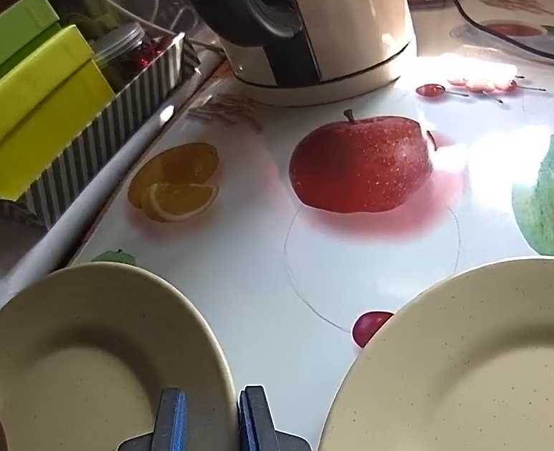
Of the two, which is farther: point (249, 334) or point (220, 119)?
point (220, 119)

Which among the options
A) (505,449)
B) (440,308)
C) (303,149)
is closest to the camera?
(505,449)

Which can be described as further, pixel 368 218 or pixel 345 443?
pixel 368 218

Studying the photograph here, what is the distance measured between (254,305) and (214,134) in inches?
5.84

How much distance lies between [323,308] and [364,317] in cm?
1.9

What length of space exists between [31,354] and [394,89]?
0.258 m

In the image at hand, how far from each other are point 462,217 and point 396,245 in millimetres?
35

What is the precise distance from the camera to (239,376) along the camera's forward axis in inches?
6.70

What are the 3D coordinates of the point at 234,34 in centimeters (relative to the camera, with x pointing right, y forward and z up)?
(-1.9, 20.9, 9.7)

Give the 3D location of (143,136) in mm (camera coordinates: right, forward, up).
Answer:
(-112, 362, 79)

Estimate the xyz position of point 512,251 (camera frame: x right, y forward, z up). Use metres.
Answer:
(0.102, 0.171, -0.008)

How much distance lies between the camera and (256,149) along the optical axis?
0.271 meters

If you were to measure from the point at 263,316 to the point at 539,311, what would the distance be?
0.374 ft

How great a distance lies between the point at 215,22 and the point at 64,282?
14.0 cm

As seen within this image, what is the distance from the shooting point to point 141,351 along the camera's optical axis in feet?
0.449

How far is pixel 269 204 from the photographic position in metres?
0.234

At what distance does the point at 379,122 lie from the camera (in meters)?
0.254

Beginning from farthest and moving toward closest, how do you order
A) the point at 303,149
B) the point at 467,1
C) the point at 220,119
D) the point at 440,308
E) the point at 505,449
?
the point at 467,1, the point at 220,119, the point at 303,149, the point at 440,308, the point at 505,449

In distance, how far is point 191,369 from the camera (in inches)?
4.88

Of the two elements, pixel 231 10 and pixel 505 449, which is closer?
pixel 505 449

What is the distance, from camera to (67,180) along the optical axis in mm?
306

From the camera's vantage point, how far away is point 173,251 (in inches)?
9.10

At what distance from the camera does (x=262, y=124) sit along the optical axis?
0.289 meters
